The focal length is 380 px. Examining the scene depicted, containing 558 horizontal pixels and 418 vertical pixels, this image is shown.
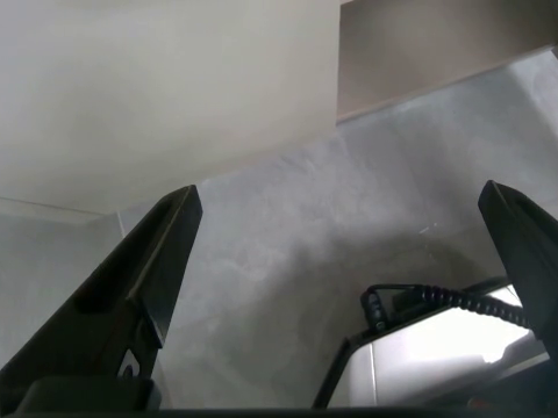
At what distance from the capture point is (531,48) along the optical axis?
0.54 meters

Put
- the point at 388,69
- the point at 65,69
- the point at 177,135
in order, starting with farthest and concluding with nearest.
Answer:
the point at 388,69
the point at 177,135
the point at 65,69

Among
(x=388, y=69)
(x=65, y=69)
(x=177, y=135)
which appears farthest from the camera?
(x=388, y=69)

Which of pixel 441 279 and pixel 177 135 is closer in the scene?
pixel 177 135

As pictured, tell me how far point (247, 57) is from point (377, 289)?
0.33 meters

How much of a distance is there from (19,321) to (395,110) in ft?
2.09

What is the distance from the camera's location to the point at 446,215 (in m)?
0.66

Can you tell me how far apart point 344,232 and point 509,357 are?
32.8cm

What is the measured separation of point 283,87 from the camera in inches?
15.26

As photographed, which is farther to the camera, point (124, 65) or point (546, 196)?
point (546, 196)

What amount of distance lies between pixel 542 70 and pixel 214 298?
2.409ft

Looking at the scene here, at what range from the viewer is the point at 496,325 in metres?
0.41

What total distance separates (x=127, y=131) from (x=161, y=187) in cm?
20.1

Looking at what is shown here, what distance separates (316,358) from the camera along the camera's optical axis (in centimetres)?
65.9

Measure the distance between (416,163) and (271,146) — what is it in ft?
0.95

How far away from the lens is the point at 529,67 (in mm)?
663

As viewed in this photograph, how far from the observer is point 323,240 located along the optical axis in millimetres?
679

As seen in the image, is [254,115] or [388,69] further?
[388,69]

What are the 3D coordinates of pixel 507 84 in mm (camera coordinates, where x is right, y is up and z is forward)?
(422, 232, 664)

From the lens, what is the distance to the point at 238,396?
0.67m

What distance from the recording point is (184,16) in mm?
246

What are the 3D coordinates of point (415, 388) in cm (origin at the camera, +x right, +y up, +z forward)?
(16.2, -21.3, 43.2)

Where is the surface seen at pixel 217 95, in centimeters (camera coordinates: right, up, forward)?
(-5.6, 10.5, 36.0)
